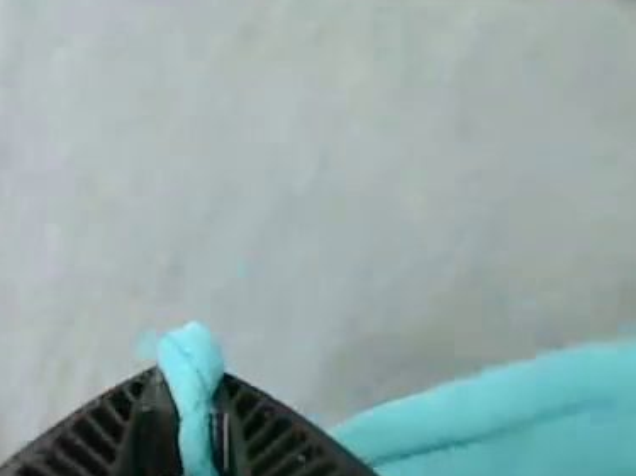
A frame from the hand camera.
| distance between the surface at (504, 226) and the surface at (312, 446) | 28.0 cm |
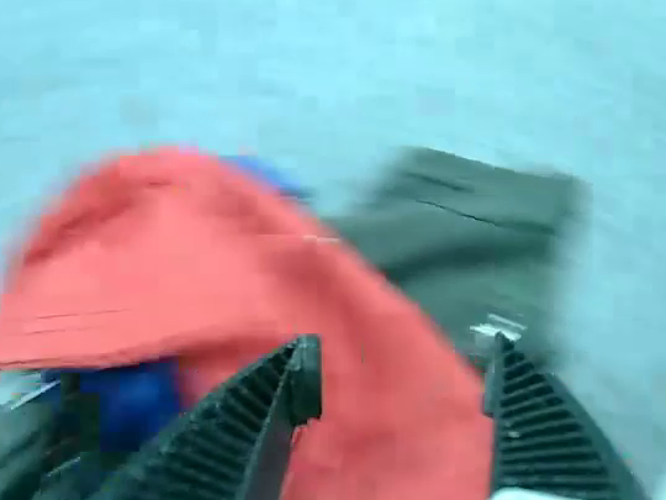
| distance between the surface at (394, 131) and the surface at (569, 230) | 11.1 cm |
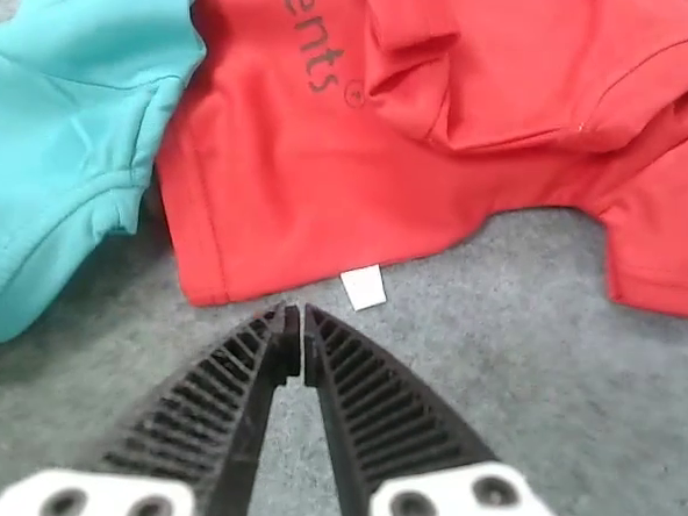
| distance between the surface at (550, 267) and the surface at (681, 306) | 4.9 cm |
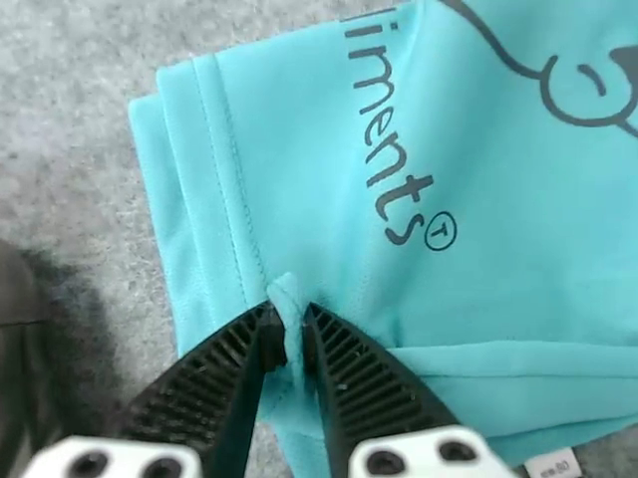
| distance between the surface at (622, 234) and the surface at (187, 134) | 12.7 cm |
